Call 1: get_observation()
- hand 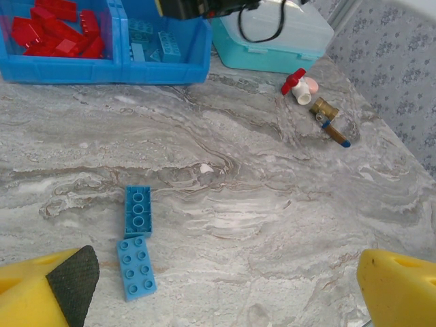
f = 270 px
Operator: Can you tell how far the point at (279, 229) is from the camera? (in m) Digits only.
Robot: 0.41
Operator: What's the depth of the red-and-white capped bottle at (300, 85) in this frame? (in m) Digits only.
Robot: 0.61
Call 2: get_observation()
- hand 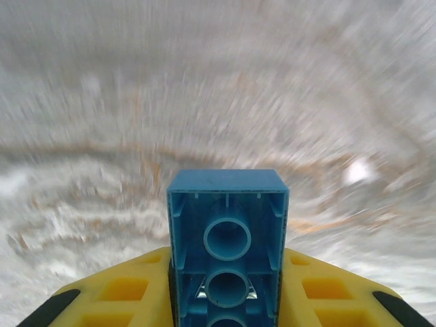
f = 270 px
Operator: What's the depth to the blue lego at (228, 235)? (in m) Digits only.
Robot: 0.08
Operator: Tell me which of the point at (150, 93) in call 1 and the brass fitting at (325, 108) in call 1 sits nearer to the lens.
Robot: point at (150, 93) in call 1
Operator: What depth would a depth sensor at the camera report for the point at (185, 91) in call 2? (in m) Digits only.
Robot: 0.16
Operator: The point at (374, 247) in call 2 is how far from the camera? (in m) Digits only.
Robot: 0.18
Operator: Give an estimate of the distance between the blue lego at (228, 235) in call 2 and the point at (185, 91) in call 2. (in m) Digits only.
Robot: 0.11
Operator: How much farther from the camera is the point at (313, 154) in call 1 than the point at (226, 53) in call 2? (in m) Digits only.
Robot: 0.38
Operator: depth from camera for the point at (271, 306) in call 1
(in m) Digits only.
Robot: 0.34
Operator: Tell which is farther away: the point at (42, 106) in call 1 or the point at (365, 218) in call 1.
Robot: point at (365, 218) in call 1
